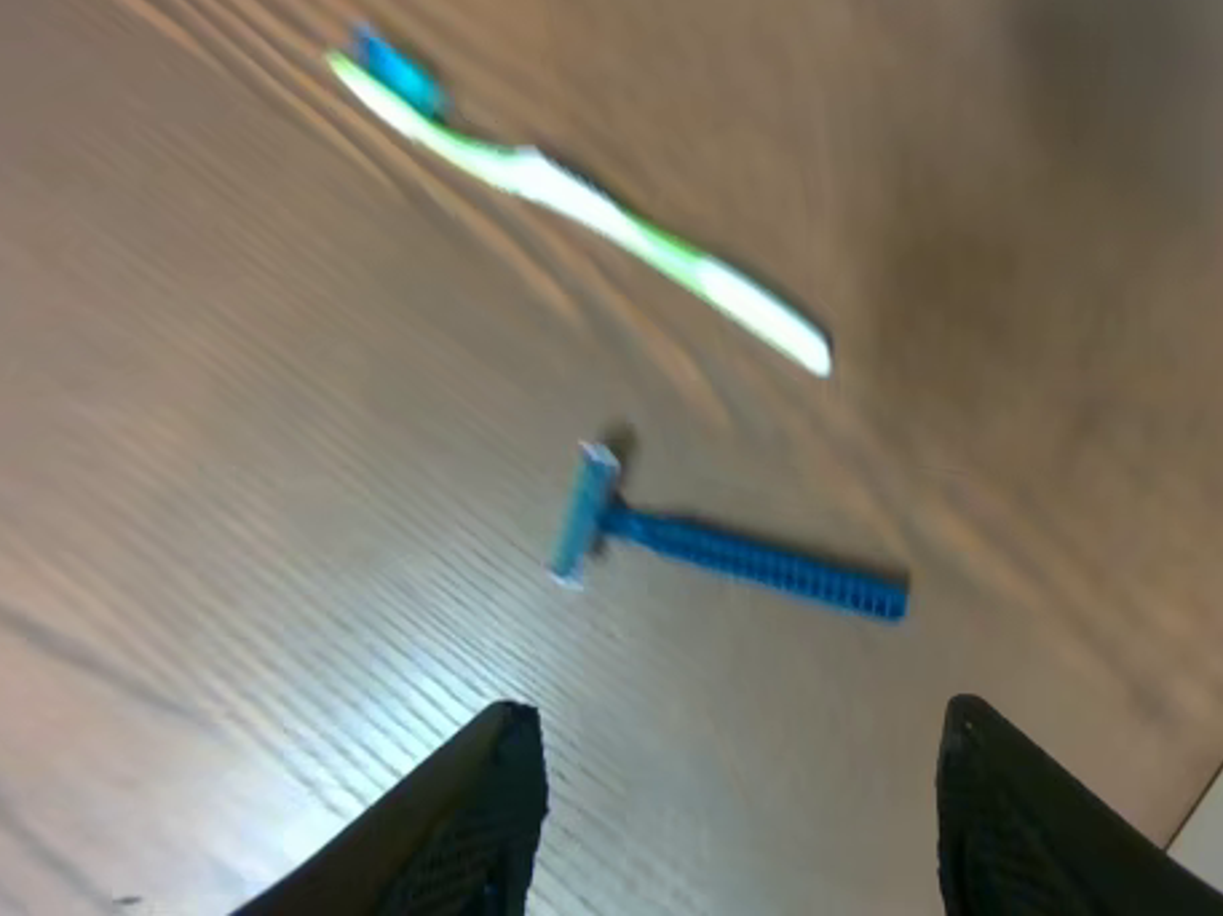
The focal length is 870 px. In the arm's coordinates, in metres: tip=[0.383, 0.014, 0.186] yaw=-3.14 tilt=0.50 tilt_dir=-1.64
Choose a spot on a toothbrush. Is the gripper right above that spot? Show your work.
Toothbrush: pixel (381, 76)
Spot straight below the gripper: (693, 563)
Error right in the picture ≈ -0.106 m
Error up in the picture ≈ 0.161 m
Picture right, in the arm's axes = (cos(yaw), sin(yaw)) = (cos(-3.14), sin(-3.14)) = (-1.000, -0.002)
Picture up, in the arm's axes = (-sin(yaw), cos(yaw)) = (0.002, -1.000)
Move = error right * picture right + error up * picture up = -0.106 * (-1.000, -0.002) + 0.161 * (0.002, -1.000) = (0.106, -0.161) m
New position = tip + move = (0.383, 0.014) + (0.106, -0.161) = (0.489, -0.147) m
Length of the move = sqrt(0.106^2 + (-0.161)^2) = 0.193 m
Lined up (within 0.02 m)? 0.193 >= 0.02, so no
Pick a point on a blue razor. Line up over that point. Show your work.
Blue razor: pixel (726, 553)
Spot straight below the gripper: (693, 563)
Error right in the picture ≈ 0.011 m
Error up in the picture ≈ 0.004 m
Picture right, in the arm's axes = (cos(yaw), sin(yaw)) = (cos(-3.14), sin(-3.14)) = (-1.000, -0.002)
Picture up, in the arm's axes = (-sin(yaw), cos(yaw)) = (0.002, -1.000)
Move = error right * picture right + error up * picture up = 0.011 * (-1.000, -0.002) + 0.004 * (0.002, -1.000) = (-0.011, -0.004) m
New position = tip + move = (0.383, 0.014) + (-0.011, -0.004) = (0.372, 0.010) m
Length of the move = sqrt((-0.011)^2 + (-0.004)^2) = 0.012 m
Lined up before the move (within 0.02 m)? 0.012 < 0.02, so yes
